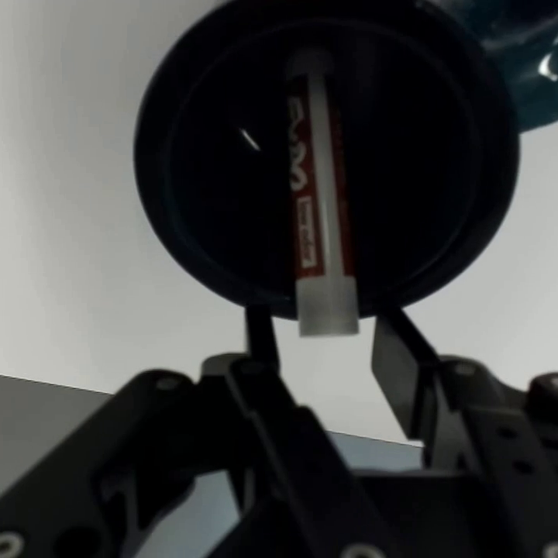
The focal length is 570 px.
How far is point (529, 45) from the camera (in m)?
0.140
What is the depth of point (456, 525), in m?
0.085
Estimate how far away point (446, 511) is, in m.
0.088
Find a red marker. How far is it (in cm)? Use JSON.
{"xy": [325, 177], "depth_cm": 17.1}
